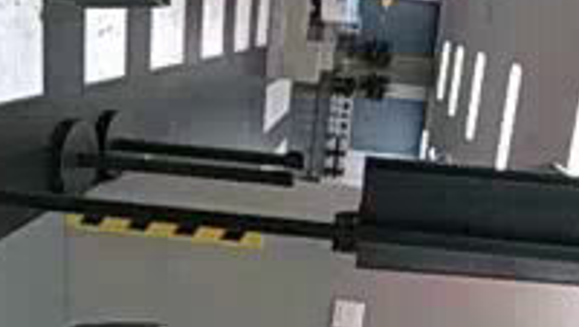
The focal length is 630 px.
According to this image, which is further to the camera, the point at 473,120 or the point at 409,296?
the point at 473,120

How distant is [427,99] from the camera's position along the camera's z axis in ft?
35.06

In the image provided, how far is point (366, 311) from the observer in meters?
2.48

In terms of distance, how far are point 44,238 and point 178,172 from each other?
1.710 ft

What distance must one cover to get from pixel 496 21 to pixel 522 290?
5.68 meters

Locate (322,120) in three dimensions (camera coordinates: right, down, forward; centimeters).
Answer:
(49.1, -60.4, 874.9)

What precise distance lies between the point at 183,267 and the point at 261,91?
4001 millimetres

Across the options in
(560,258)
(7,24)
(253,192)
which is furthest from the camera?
(253,192)

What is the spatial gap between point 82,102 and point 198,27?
1561mm

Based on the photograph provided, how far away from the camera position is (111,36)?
9.115ft

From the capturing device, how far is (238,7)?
499.1cm

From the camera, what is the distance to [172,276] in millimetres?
2564

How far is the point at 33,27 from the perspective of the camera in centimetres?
217.3

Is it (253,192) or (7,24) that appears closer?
(7,24)

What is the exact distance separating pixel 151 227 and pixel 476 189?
1.34 metres

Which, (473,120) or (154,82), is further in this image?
(473,120)

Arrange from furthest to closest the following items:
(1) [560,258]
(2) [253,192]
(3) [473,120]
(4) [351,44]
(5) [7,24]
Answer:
1. (4) [351,44]
2. (3) [473,120]
3. (2) [253,192]
4. (5) [7,24]
5. (1) [560,258]

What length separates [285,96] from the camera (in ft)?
25.92

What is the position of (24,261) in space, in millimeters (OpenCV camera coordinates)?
(-892, 339, 2310)

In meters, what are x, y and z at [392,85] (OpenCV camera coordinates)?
(1.804, -1.360, 10.759)

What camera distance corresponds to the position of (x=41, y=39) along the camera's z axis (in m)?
2.23

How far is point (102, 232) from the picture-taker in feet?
8.43

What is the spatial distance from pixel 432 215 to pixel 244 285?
107.5cm
